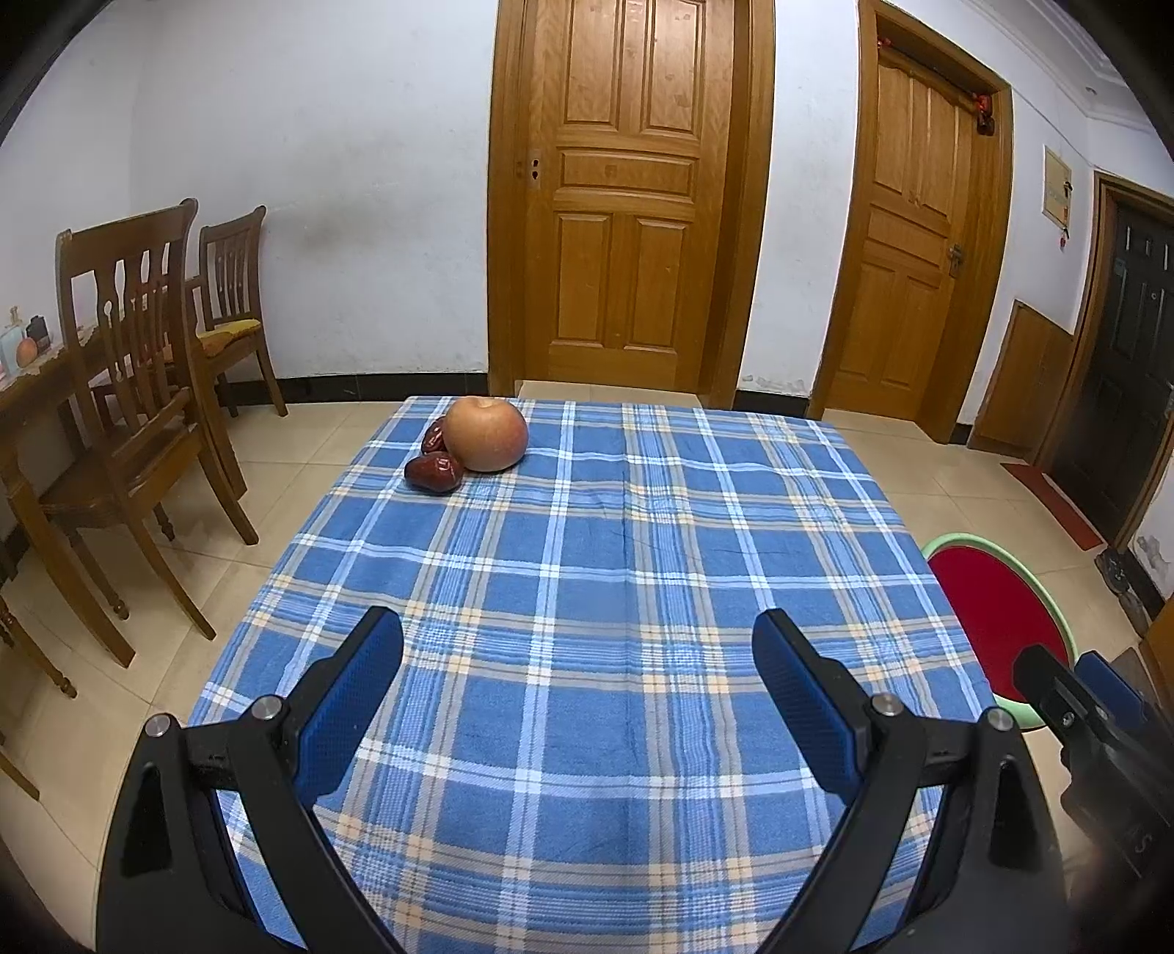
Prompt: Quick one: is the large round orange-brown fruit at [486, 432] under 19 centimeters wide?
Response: yep

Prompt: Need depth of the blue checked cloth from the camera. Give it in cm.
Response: around 19.4 centimeters

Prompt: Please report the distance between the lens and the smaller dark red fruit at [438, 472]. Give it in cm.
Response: around 36.4 centimeters

